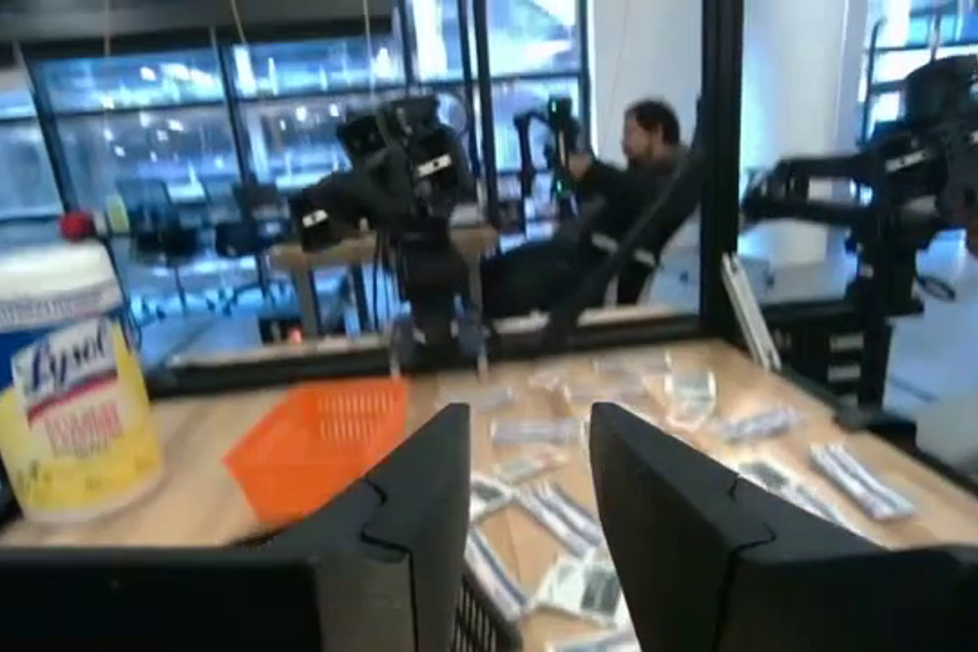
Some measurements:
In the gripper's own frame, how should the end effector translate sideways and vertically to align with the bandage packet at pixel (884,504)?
265 millimeters right, then 191 millimeters down
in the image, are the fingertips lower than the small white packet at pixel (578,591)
no
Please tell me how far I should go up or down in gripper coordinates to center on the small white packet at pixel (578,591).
210 millimeters down
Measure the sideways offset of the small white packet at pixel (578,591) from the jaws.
48 millimeters right
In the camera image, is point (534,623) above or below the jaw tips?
below
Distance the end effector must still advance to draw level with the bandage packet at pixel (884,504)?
237 millimeters
